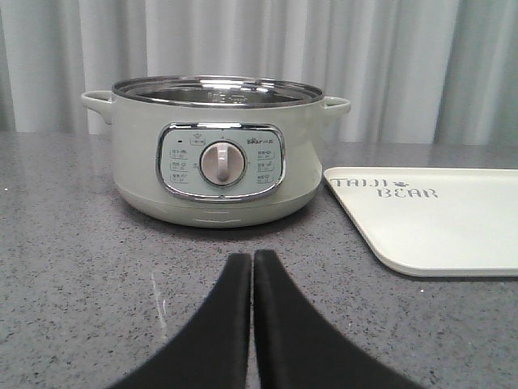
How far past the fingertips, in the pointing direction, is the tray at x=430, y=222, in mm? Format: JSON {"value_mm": 295}
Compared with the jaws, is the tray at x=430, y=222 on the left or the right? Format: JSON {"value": "right"}
